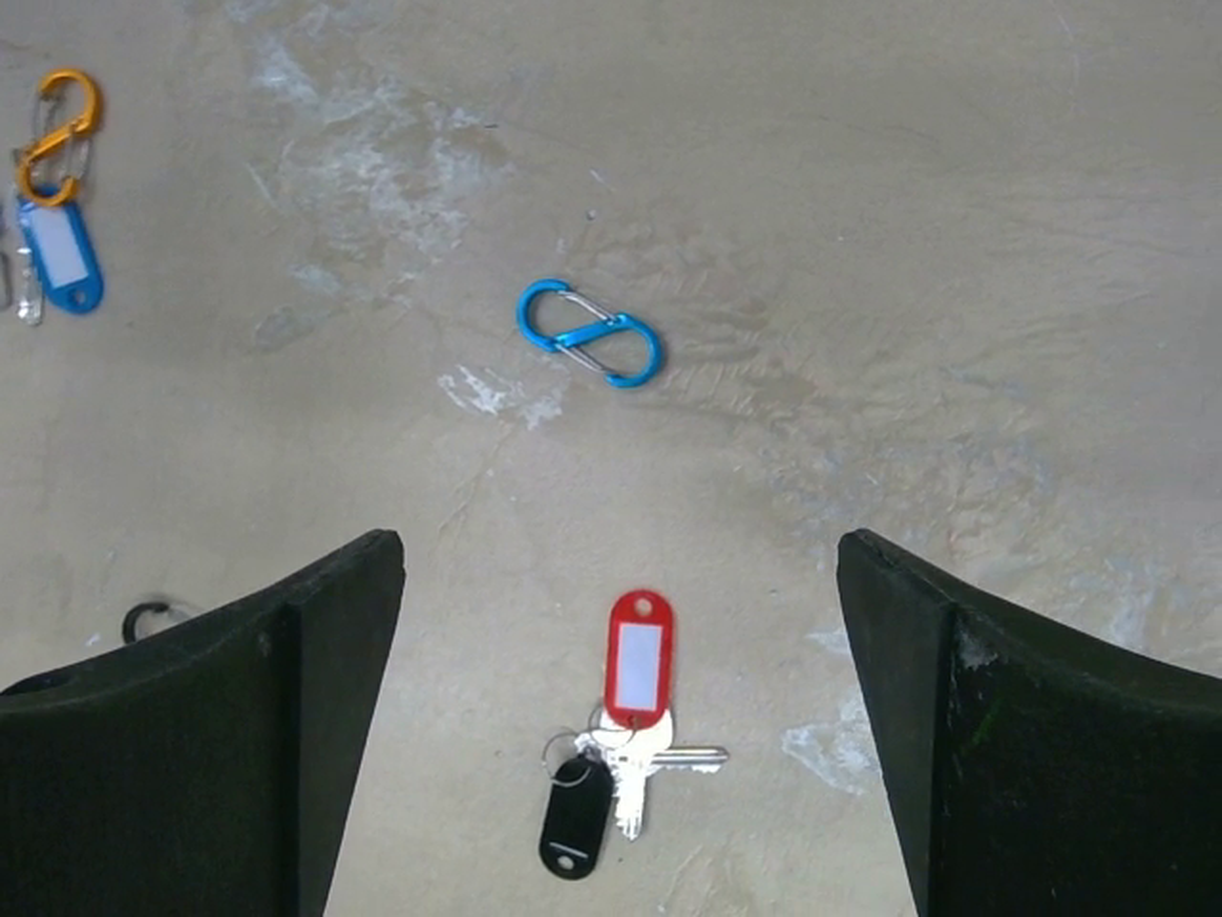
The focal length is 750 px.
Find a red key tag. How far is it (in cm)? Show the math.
Pixel: (634, 696)
Edge pixels: (634, 729), (644, 592)
Size in pixels = √((644 − 634)² + (729 − 592)²) = 137 px
True size ≈ 4.8 cm
Depth = focal length × true size ÷ size in pixels = 750 × 4.8 ÷ 137 = 26.3 cm
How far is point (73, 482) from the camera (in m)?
0.292
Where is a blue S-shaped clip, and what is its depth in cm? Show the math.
Pixel: (566, 342)
Edge pixels: (520, 298), (659, 370)
Size in pixels = √((659 − 520)² + (370 − 298)²) = 157 px
True size ≈ 5.3 cm
Depth = focal length × true size ÷ size in pixels = 750 × 5.3 ÷ 157 = 25.3 cm
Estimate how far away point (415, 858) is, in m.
0.283
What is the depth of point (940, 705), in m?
0.102
